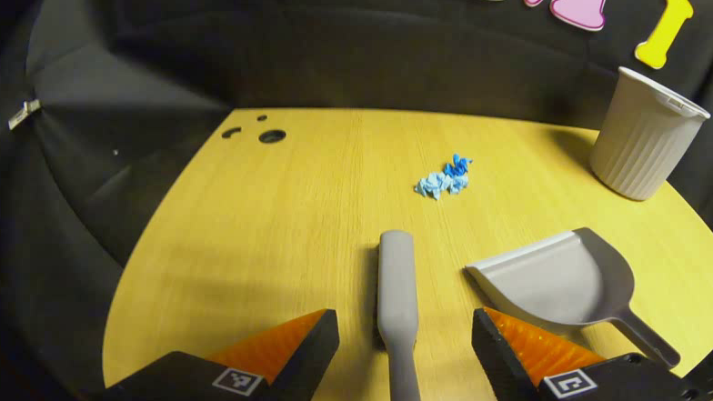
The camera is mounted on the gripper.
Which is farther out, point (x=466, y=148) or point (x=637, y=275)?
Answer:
point (x=466, y=148)
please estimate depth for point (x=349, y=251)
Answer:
33.5cm
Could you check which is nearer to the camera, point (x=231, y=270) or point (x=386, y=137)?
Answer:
point (x=231, y=270)
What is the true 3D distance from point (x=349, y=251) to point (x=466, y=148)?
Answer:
32.3cm
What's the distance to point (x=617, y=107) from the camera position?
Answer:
34.2cm
